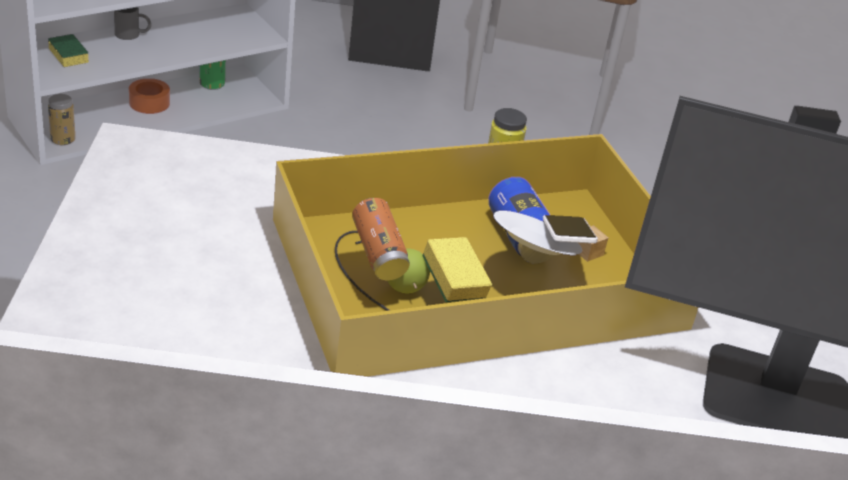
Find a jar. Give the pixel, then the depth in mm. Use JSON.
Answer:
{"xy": [381, 239], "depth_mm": 1856}

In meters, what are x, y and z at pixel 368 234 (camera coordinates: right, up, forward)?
(-0.086, 0.009, 1.871)

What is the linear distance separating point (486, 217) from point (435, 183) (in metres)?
0.109

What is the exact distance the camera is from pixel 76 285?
186.2cm

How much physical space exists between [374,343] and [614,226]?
0.608m

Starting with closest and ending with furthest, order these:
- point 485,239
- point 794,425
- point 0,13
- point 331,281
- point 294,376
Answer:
point 294,376
point 794,425
point 331,281
point 485,239
point 0,13

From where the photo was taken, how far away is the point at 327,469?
3.961ft

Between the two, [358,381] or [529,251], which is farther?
[529,251]

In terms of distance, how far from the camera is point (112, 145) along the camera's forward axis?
7.124 ft

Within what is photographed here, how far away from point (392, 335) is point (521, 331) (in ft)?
0.691

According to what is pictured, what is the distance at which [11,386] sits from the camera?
116.2cm

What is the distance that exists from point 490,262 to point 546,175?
24.7cm

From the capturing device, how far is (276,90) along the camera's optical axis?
11.450 feet

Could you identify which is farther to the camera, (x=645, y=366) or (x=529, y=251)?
(x=529, y=251)

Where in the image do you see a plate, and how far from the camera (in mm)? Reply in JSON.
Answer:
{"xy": [534, 234], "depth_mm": 1962}

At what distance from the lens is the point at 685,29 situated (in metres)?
4.220

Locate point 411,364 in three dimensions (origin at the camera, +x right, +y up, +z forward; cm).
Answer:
(-1.9, -18.5, 179.4)

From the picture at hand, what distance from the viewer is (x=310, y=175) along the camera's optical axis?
201.6 cm

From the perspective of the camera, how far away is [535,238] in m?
1.942
